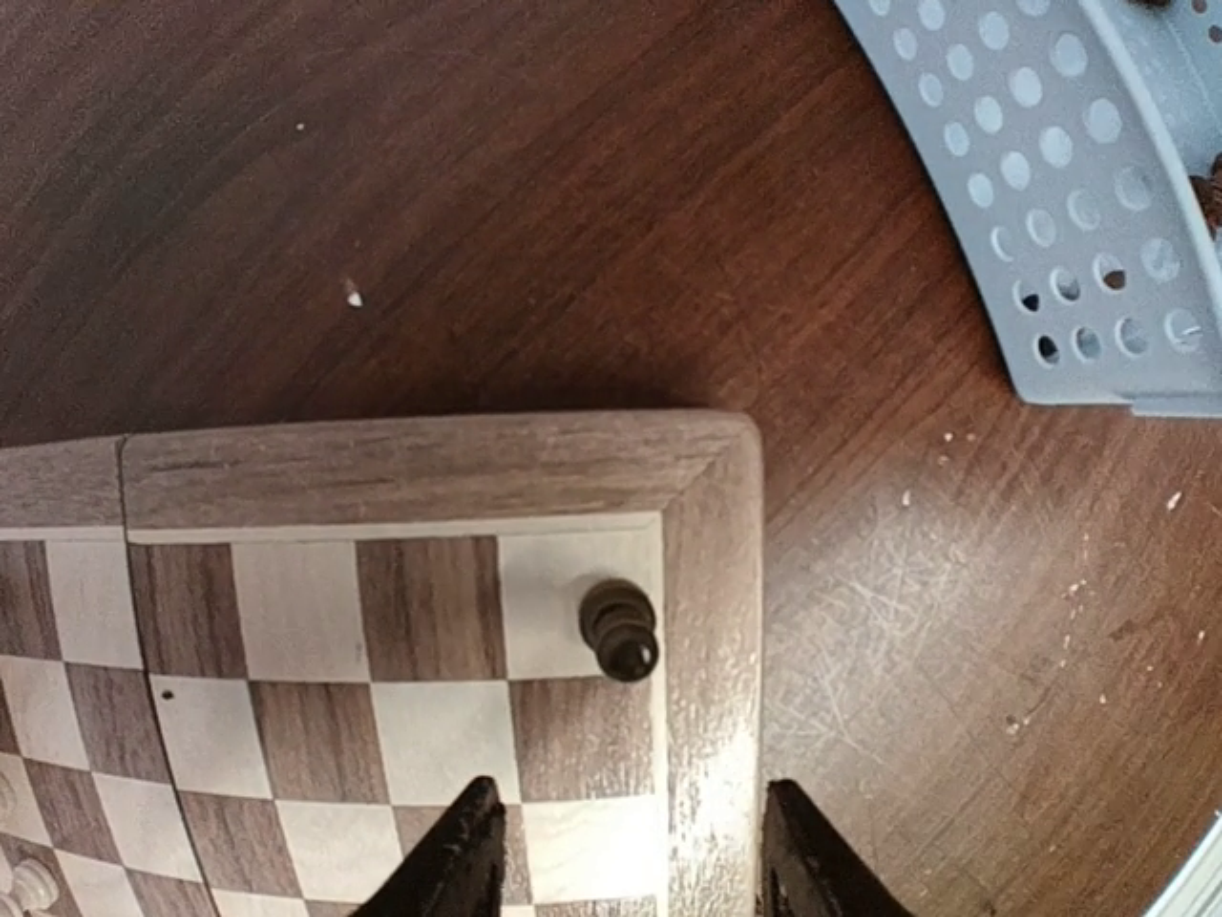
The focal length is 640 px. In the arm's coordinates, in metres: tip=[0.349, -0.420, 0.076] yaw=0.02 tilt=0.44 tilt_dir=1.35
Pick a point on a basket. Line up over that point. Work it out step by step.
Basket: at (1062, 119)
Spot straight below the gripper: (615, 725)
Gap right in the picture ≈ 0.089 m
Gap up in the picture ≈ 0.127 m
Picture right, in the arm's axes = (cos(yaw), sin(yaw)) = (cos(0.02), sin(0.02)) = (1.000, 0.020)
Picture up, in the arm's axes = (-sin(yaw), cos(yaw)) = (-0.020, 1.000)
Move = gap right · picture right + gap up · picture up = 0.089 · (1.000, 0.020) + 0.127 · (-0.020, 1.000) = (0.086, 0.129) m
Target = tip + move = (0.349, -0.420) + (0.086, 0.129) = (0.435, -0.291) m
Distance to move = √(0.086² + 0.129²) = 0.155 m
Already lined up (within 0.02 m)? 0.155 ≥ 0.02, so no
